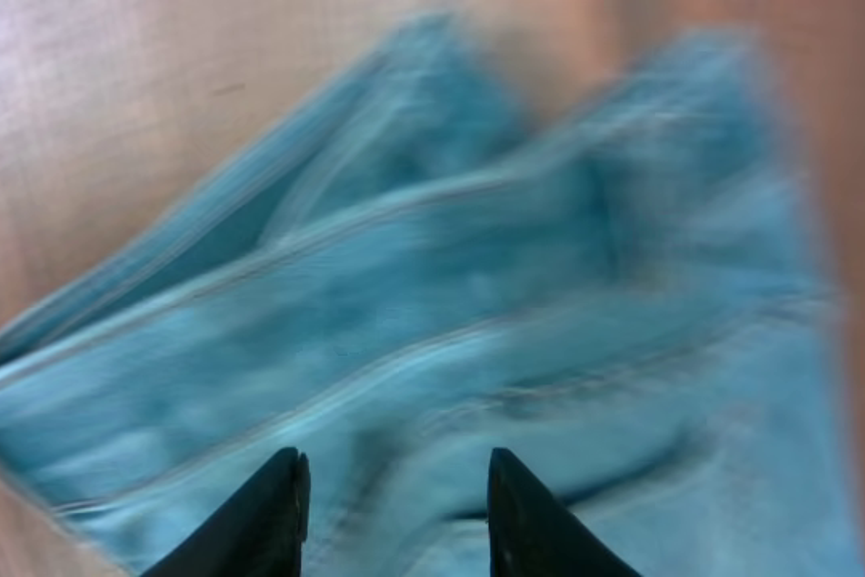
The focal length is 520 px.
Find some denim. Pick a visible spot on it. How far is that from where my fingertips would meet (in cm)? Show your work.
Where the fingertips would meet: at (394, 473), depth ≈ 9.5 cm
Denim: at (442, 286), depth ≈ 16.9 cm
Ahead = object depth - fingertip depth = 16.9 - 9.5 = 7.4 cm
Right of the fingertips ≈ 1.5 cm
Down from the fingertips ≈ -3.5 cm
Total distance = √(ahead² + right² + down²) = √(7.4² + 1.5² + (-3.5)²) = 8.3 cm
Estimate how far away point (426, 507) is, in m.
0.19
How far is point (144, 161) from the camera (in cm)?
14.4
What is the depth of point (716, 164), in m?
0.18
